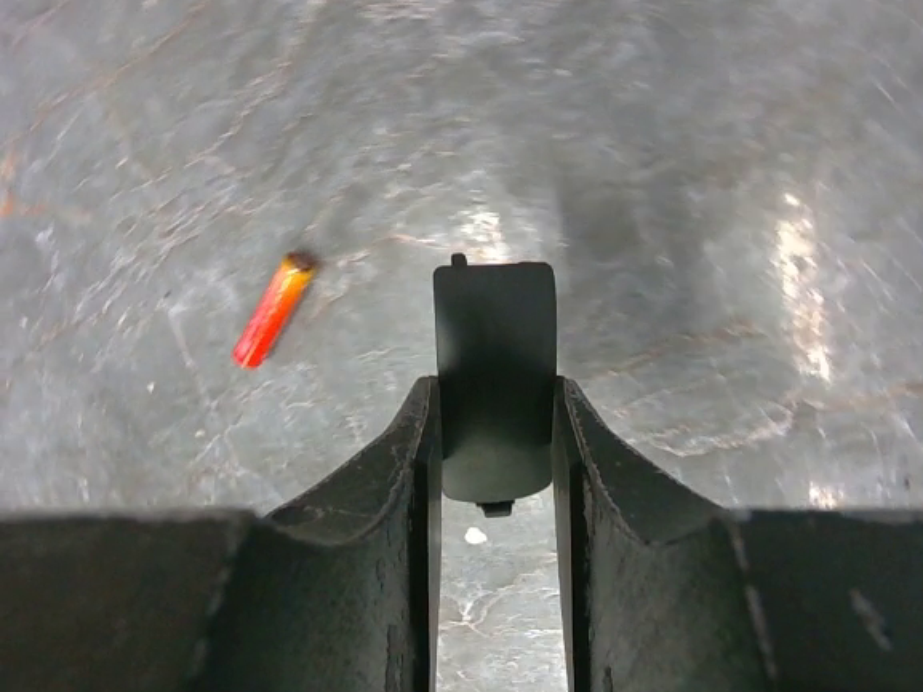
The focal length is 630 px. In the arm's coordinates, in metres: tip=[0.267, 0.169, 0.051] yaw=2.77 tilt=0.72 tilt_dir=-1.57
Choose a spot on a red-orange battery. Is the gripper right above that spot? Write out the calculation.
Red-orange battery: pixel (293, 275)
Where the gripper would land: (499, 397)
Gap right in the picture ~ -0.078 m
Gap up in the picture ~ 0.022 m
Picture right, in the arm's axes = (cos(yaw), sin(yaw)) = (cos(2.77), sin(2.77)) = (-0.932, 0.363)
Picture up, in the arm's axes = (-sin(yaw), cos(yaw)) = (-0.363, -0.932)
Move = gap right * picture right + gap up * picture up = -0.078 * (-0.932, 0.363) + 0.022 * (-0.363, -0.932) = (0.065, -0.049) m
Target = tip + move = (0.267, 0.169) + (0.065, -0.049) = (0.332, 0.120) m
Length of the move = sqrt(0.065**2 + (-0.049)**2) = 0.081 m
Lined up (within 0.02 m)? 0.081 >= 0.02, so no
